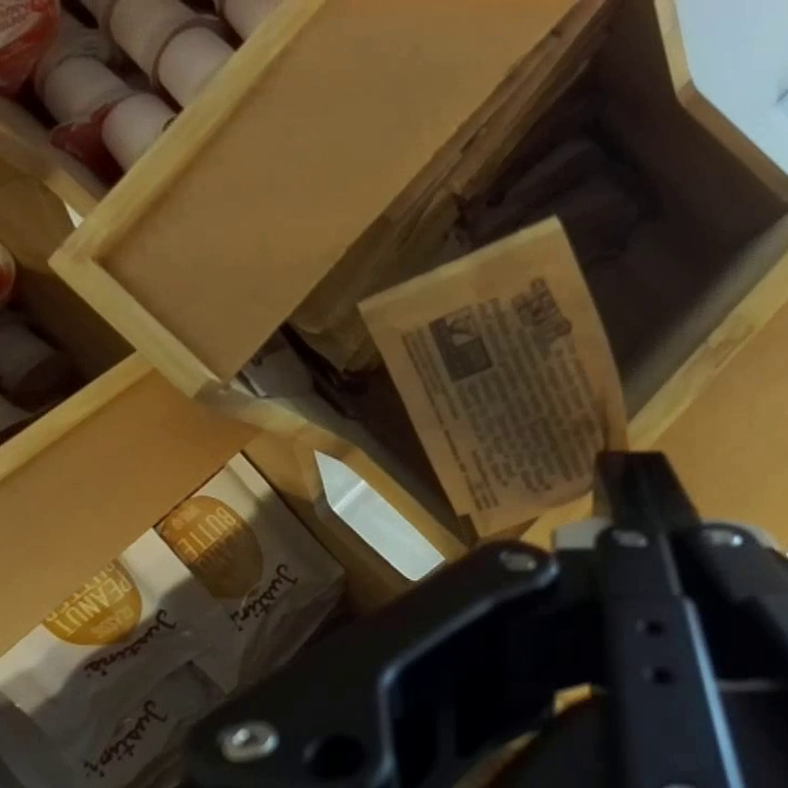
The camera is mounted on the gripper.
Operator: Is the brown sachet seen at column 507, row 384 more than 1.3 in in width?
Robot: Yes.
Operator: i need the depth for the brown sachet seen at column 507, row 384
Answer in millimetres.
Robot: 178 mm.
